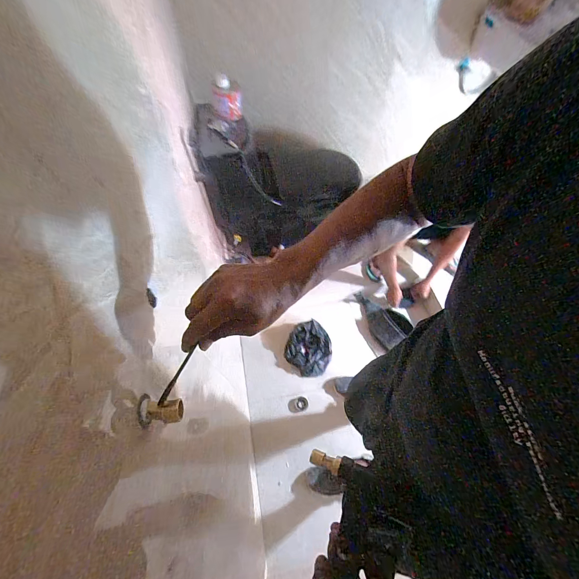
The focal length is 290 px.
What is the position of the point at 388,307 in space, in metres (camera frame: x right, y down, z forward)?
(0.524, 0.093, 1.501)

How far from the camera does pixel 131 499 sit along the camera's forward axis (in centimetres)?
96.7

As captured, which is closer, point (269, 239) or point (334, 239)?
point (334, 239)

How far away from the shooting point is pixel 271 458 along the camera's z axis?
3.861 ft

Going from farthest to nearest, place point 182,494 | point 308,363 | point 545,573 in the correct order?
point 308,363
point 182,494
point 545,573

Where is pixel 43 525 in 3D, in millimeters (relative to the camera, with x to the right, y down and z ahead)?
(-703, 673, 819)

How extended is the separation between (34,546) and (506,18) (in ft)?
8.258

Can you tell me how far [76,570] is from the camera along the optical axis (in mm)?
806

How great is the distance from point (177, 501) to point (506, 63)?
244.7 centimetres

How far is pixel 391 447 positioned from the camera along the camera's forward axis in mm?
465

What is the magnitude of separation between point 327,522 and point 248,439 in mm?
417

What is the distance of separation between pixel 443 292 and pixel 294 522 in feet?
3.980

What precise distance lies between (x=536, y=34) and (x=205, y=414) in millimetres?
2221

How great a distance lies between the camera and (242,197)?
1.177 metres

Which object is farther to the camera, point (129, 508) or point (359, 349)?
point (359, 349)

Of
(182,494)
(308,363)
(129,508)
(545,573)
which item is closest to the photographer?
(545,573)

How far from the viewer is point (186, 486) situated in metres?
1.072

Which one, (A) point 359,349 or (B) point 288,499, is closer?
(B) point 288,499

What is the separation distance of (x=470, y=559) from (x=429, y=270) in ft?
4.262

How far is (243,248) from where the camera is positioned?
1.422 meters

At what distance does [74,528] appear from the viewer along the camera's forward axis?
0.857 metres

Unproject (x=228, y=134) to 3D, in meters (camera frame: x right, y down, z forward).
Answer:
(-0.221, -0.566, 1.035)

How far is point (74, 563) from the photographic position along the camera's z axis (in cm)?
81.3
